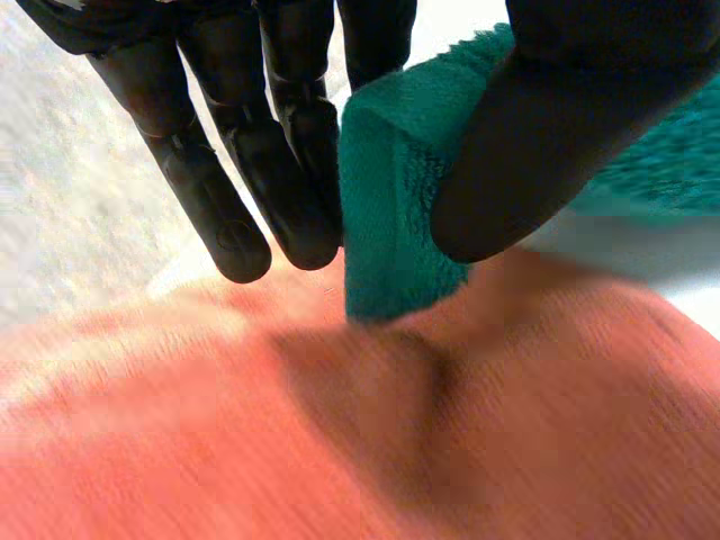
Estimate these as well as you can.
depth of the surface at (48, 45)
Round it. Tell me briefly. Approximately 18 in.
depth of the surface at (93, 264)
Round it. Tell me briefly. Approximately 20 in.
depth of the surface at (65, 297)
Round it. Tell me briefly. Approximately 20 in.
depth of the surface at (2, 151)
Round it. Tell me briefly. Approximately 18 in.
